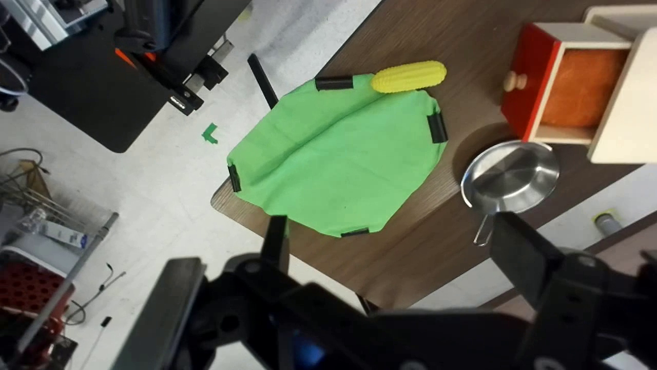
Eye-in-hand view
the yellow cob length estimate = 9 cm.
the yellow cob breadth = 3 cm.
